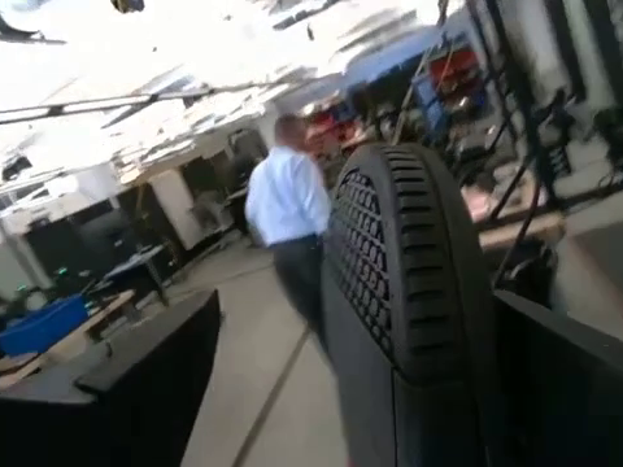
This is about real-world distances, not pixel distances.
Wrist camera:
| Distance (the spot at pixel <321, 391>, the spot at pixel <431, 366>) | 2.7 meters |
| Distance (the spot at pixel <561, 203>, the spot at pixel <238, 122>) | 4.6 meters |
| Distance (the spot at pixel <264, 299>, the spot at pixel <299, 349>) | 1.4 meters |
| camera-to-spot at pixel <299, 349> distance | 3.2 meters |
